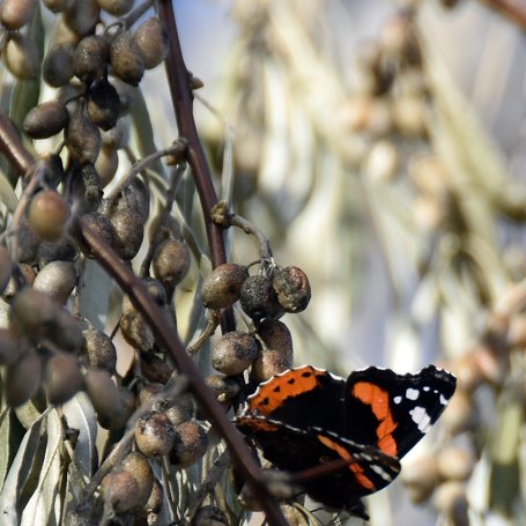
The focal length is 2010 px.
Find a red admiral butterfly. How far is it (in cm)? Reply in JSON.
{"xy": [345, 426], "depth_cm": 52.7}
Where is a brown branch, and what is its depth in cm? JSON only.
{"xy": [193, 140], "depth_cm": 48.9}
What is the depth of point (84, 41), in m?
0.478
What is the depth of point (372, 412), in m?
0.525
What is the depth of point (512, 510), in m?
0.624
